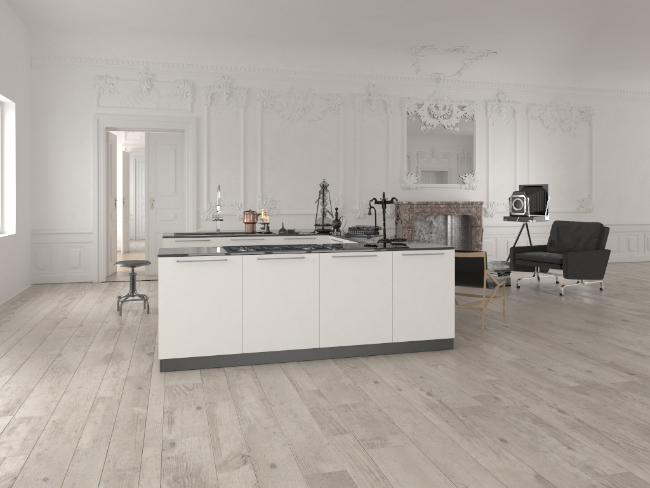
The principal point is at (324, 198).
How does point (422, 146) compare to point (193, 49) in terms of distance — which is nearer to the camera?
point (193, 49)

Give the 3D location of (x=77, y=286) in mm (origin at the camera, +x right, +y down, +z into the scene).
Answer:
(-3668, 1292, 8324)

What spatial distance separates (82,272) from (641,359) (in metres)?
7.53

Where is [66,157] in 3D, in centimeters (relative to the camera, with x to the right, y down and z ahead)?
(-397, -64, 861)

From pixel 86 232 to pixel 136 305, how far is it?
2398 millimetres

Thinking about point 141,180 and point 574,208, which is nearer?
point 574,208

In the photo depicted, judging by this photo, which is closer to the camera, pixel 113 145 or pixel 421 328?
pixel 421 328

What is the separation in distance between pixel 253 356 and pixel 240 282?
0.59 m

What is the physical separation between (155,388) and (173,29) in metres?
6.01

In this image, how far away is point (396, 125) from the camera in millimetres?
10037

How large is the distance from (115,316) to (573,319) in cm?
498

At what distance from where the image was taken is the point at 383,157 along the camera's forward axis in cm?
997

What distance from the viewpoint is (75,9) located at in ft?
24.5

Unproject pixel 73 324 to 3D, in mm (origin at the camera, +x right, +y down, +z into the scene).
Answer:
(-2608, 1297, 5815)

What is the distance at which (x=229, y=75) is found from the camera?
9.24 metres

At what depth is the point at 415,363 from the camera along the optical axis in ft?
14.6

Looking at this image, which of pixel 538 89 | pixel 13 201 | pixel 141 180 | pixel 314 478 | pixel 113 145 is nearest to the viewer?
pixel 314 478

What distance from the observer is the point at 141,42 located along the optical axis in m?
8.72

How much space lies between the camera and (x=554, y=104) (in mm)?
10889

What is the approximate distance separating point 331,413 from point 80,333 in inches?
123

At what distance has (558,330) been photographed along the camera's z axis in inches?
218

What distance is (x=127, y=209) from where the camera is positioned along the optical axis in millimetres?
13568

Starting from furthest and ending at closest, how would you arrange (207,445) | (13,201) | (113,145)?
(113,145) > (13,201) > (207,445)
